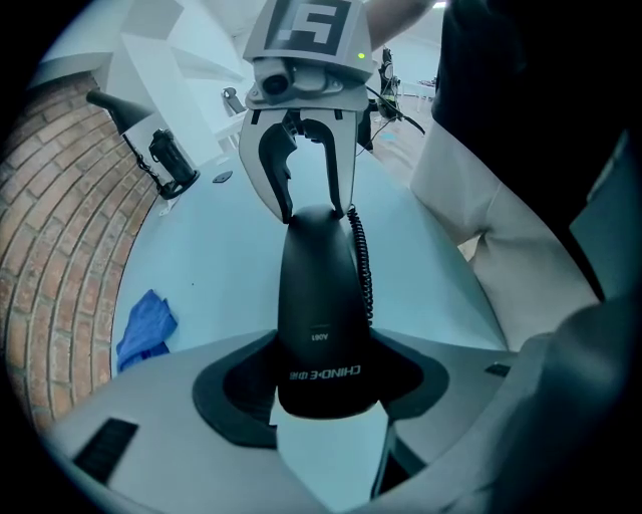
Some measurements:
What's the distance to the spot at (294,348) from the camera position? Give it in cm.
8.0 cm

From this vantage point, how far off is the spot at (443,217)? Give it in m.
0.199 m

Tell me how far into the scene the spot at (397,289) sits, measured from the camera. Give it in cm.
16.9 cm

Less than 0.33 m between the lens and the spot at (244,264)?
Yes

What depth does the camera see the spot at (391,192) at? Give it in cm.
25.2 cm

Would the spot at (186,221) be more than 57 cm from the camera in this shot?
No

